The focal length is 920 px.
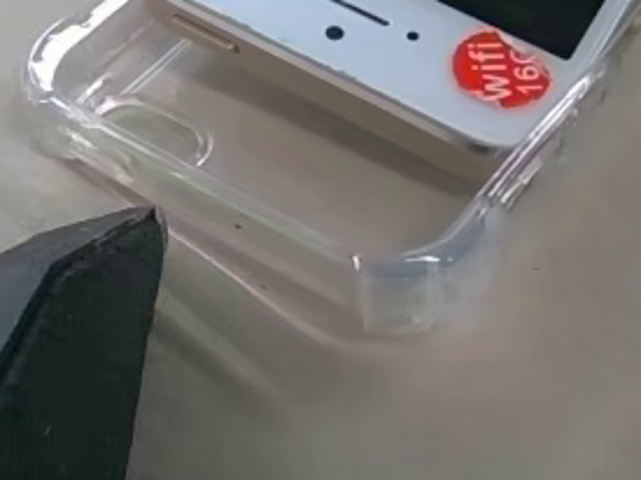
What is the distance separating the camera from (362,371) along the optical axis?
10.0 cm

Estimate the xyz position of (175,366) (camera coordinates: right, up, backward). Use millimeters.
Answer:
(-15, -14, -102)

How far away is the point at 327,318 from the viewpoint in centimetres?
10.4

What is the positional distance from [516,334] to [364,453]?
0.022 m

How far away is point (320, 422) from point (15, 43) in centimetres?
6.6

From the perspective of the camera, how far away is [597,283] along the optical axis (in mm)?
105

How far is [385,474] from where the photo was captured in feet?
0.309

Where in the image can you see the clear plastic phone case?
(266, 173)

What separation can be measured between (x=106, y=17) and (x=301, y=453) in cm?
6.6

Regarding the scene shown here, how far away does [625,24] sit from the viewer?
0.113m

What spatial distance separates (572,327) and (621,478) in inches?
0.69

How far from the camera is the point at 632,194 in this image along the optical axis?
0.364 feet

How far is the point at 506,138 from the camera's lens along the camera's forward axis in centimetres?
10.2

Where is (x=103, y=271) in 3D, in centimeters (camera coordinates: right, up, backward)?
(-1.9, -0.3, -8.6)

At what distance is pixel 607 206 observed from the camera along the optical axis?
11.0 cm
